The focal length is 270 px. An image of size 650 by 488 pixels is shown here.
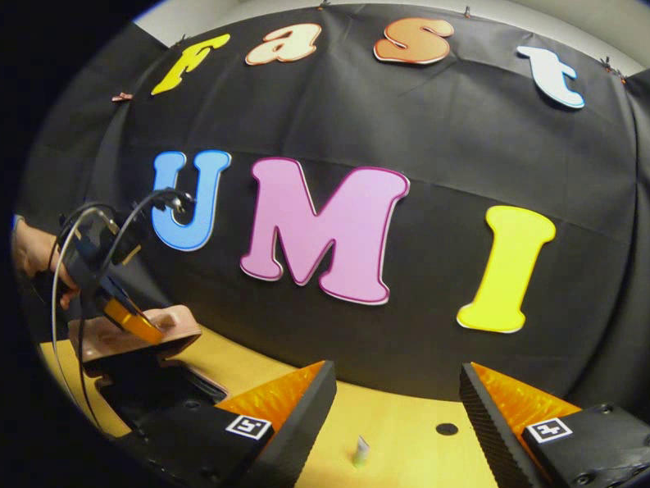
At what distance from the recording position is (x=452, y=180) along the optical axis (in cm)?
44.8

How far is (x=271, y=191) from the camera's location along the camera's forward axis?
575 mm

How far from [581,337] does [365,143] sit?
2.417ft

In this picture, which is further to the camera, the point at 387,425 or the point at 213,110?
the point at 213,110

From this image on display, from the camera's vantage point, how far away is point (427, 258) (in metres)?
0.480

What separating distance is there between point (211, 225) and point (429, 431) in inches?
31.18

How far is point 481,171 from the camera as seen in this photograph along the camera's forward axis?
0.426m

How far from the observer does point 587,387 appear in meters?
0.309

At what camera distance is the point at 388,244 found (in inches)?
19.81

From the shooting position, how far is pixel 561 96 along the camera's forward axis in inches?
12.93

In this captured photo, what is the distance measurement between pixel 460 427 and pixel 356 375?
12.54 inches

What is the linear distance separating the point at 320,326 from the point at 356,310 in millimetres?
111

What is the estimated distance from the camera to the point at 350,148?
1.671 feet

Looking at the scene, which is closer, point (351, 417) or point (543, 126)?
point (543, 126)

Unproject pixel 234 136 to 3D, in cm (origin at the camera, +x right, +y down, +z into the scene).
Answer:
(-25.9, -31.1, 60.7)

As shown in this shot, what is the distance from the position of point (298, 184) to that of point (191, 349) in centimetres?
68.2

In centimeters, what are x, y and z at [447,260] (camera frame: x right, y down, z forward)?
(23.8, 3.7, 46.6)

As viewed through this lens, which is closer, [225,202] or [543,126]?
[543,126]

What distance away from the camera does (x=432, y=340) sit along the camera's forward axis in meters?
0.501

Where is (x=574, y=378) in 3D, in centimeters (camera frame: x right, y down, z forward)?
(62.4, 42.6, 35.6)

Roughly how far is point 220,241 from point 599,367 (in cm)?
107.6
